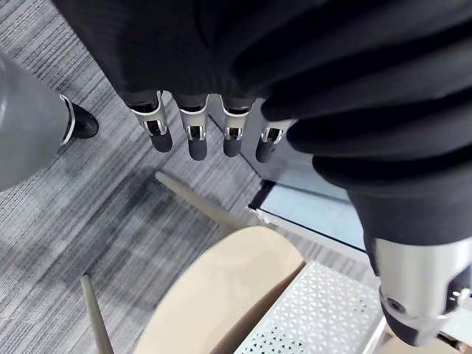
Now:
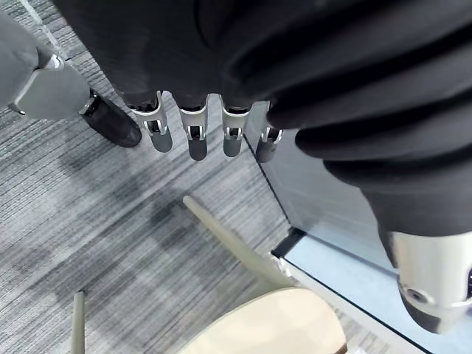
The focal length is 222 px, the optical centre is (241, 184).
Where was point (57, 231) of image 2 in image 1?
[47, 228]
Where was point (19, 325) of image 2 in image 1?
[39, 314]
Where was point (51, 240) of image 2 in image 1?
[45, 237]
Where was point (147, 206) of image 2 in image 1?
[123, 189]
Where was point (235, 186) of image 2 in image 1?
hidden
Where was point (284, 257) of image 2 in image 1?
[260, 207]
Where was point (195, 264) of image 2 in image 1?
[181, 231]
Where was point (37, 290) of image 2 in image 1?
[46, 282]
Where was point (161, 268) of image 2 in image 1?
[152, 240]
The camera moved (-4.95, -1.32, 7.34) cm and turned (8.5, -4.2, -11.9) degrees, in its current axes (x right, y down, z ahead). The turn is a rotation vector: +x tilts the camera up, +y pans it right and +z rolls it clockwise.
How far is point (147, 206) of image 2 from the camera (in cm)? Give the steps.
In image 1: (123, 189)
Lens distortion: small
Without the rotation = (123, 189) rotated by (-8.5, 4.2, 11.9) degrees = (140, 199)
Parallax in x = 140 - 147 = -7 px, too small to triangulate
Depth by eye ~ 62.3 cm
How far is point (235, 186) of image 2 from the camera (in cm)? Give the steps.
In image 1: hidden, so can't triangulate
Depth by eye ~ 73.6 cm
